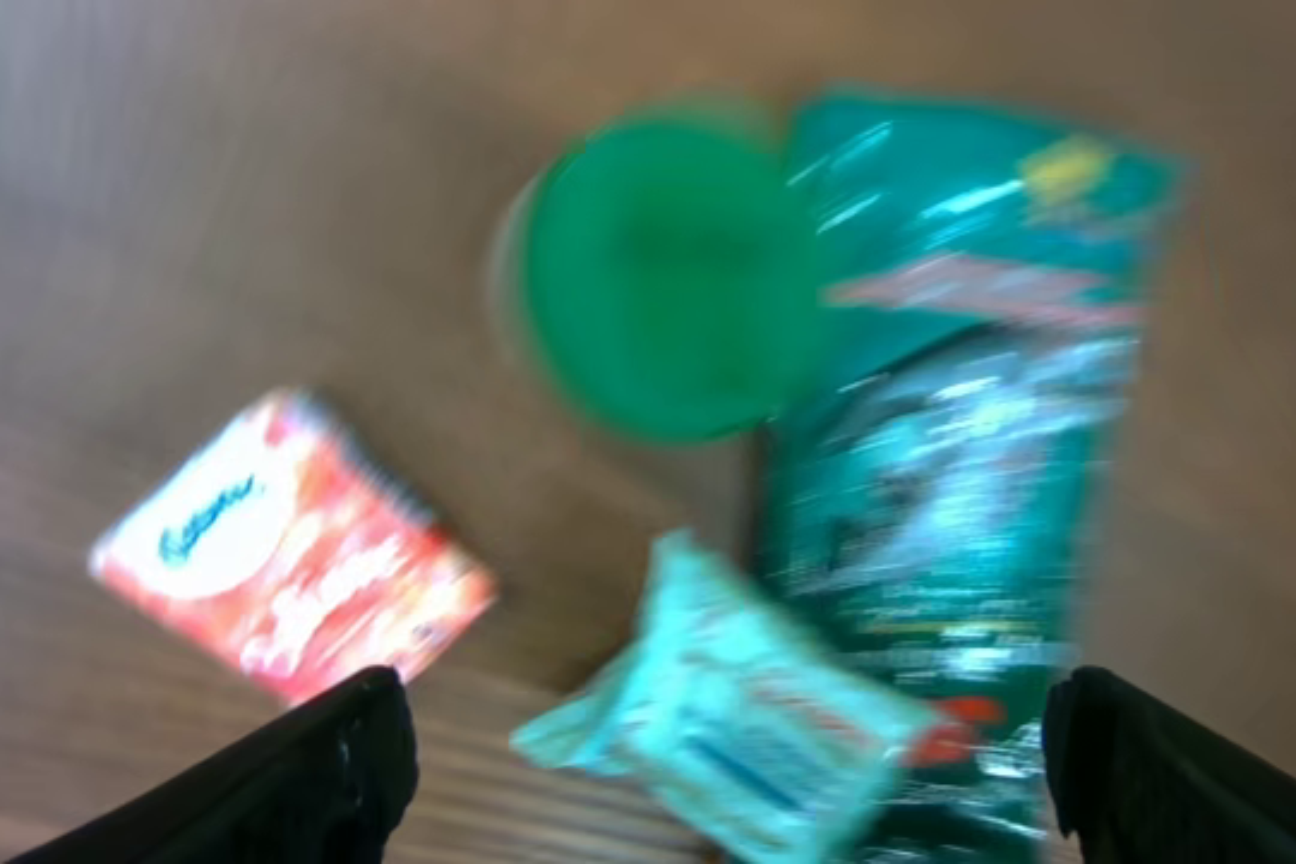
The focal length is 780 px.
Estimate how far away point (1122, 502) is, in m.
0.328
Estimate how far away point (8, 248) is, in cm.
17.7
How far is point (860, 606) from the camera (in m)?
0.264
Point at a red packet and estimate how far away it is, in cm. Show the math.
Position in the image: (284, 553)
Edges: (214, 652), (387, 479)
Apparent size = √((387 − 214)² + (652 − 479)²) = 245 px
True size ≈ 5.6 cm
Distance = focal length × true size / apparent size = 780 × 5.6 / 245 = 17.8 cm
